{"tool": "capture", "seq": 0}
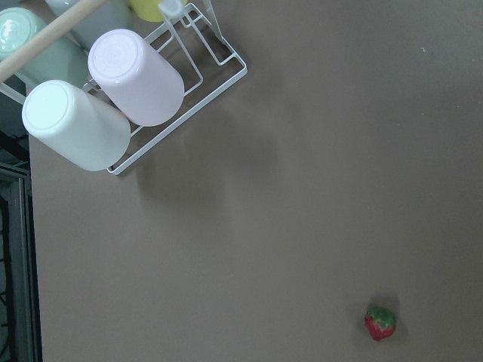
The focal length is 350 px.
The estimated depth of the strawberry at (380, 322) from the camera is 0.365 metres.
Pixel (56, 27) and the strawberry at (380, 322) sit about 0.426 metres from each other.
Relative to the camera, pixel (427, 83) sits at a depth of 0.434 metres.
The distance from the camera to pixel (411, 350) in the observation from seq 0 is 0.381 metres.
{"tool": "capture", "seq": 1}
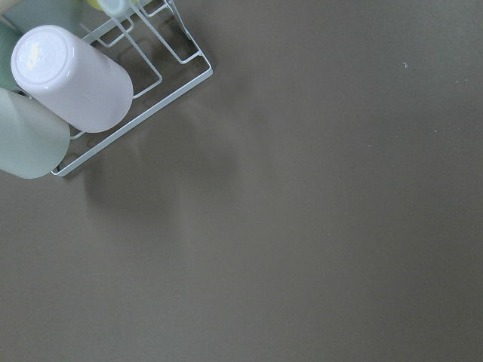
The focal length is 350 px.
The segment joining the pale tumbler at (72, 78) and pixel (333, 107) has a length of 0.273 metres.
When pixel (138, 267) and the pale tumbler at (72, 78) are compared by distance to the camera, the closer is the pale tumbler at (72, 78).
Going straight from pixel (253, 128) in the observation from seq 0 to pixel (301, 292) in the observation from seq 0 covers 0.211 metres.
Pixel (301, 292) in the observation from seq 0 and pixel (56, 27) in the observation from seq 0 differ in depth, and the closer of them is pixel (56, 27) in the observation from seq 0.
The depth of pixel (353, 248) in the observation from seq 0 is 0.409 metres.
